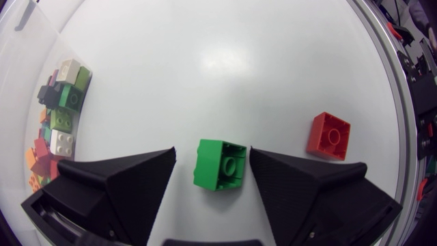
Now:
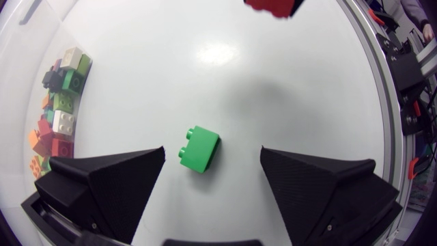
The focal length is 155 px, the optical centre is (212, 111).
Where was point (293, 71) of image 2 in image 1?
[314, 87]
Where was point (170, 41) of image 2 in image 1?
[176, 51]
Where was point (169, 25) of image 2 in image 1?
[174, 33]
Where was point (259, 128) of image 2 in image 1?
hidden
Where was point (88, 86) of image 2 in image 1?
[87, 100]
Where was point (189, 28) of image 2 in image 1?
[197, 36]
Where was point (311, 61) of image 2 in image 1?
[332, 75]
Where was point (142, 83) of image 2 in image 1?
[145, 100]
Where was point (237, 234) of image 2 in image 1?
out of view
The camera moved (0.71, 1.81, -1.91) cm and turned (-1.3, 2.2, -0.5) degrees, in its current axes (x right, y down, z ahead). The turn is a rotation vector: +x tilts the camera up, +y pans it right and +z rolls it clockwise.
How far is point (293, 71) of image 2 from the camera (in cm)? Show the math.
Match in image 1: (314, 87)
Lens distortion: too large to triangulate
Estimated depth ≈ 15.0 cm
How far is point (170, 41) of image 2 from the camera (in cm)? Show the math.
Match in image 1: (176, 51)
Lens distortion: too large to triangulate
Estimated depth ≈ 17.8 cm
